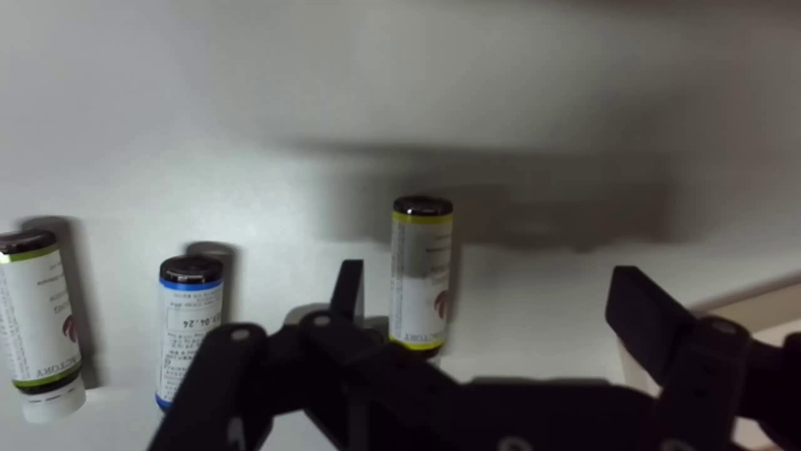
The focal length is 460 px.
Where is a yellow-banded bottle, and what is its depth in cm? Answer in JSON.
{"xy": [421, 276], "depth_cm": 17.4}
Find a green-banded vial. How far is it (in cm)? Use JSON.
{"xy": [37, 313], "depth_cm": 18.1}
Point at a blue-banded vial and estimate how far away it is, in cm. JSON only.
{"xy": [189, 319], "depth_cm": 18.1}
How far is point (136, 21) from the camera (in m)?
0.171
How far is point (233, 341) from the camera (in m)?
0.104
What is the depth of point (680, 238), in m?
0.198
